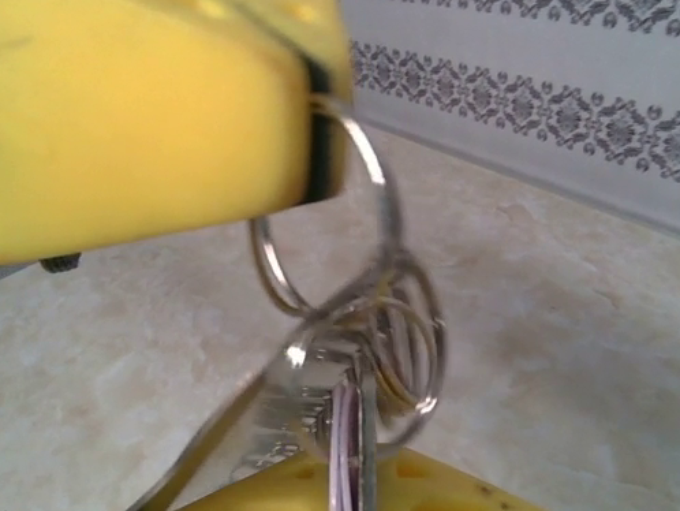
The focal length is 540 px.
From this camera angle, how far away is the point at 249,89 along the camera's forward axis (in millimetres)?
50

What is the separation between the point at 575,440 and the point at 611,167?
1.093 feet

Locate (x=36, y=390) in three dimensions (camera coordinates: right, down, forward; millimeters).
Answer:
(-268, 119, 474)

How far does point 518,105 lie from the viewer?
0.630 metres

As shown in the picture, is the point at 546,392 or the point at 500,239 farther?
the point at 500,239

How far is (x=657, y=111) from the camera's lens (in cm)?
50.5

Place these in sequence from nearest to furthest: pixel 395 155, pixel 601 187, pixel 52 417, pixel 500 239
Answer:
pixel 52 417 → pixel 500 239 → pixel 601 187 → pixel 395 155

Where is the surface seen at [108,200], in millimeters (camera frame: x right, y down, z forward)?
(-23, -5, 54)

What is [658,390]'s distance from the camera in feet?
1.239

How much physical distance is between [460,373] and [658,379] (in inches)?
5.68

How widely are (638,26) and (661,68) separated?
4.4cm

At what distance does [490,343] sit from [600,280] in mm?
127

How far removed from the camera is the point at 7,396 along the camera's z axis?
473 millimetres

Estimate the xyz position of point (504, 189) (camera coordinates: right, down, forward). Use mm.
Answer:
(191, -77, 619)

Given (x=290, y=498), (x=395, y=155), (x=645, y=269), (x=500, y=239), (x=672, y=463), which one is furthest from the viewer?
(x=395, y=155)

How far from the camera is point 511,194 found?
609mm

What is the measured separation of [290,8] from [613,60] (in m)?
0.553

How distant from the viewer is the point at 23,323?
0.554m

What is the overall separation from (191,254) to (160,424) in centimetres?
23.0

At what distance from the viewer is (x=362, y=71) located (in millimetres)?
825

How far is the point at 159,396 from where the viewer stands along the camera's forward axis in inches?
17.57

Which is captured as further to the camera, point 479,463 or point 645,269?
point 645,269

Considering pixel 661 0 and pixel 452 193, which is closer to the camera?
pixel 661 0
